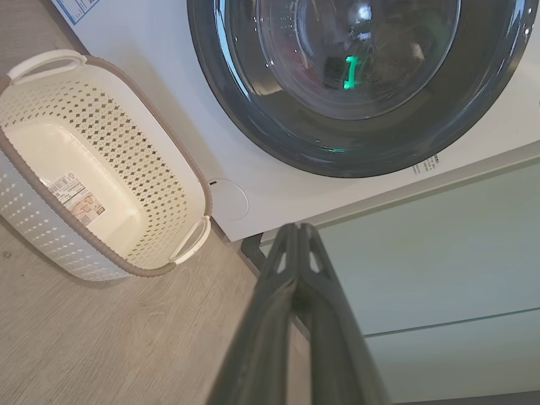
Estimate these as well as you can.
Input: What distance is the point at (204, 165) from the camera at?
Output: 0.662m
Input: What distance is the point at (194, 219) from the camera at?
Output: 0.547m
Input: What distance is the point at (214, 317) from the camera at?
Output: 0.687m
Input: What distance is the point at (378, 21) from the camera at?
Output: 0.437m
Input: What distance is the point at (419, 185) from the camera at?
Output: 0.551m
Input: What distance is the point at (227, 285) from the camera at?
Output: 0.753m
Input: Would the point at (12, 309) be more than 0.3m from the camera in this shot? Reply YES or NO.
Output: YES
